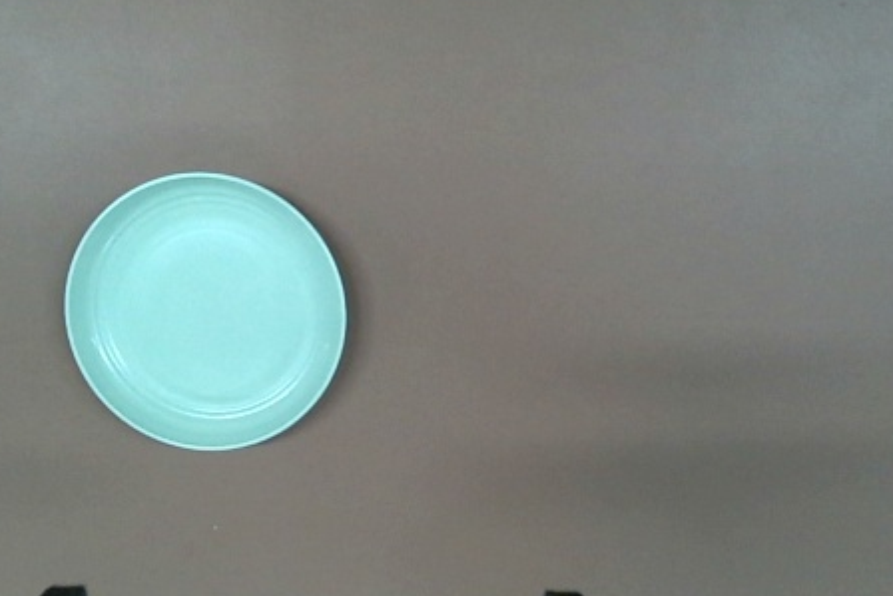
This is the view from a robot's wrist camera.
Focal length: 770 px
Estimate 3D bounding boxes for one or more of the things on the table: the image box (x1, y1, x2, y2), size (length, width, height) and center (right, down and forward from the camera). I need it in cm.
turquoise plate: [66, 173, 347, 450], [19.5, 19.4, 2.1], [-17.1, 1.2, 54.5] cm

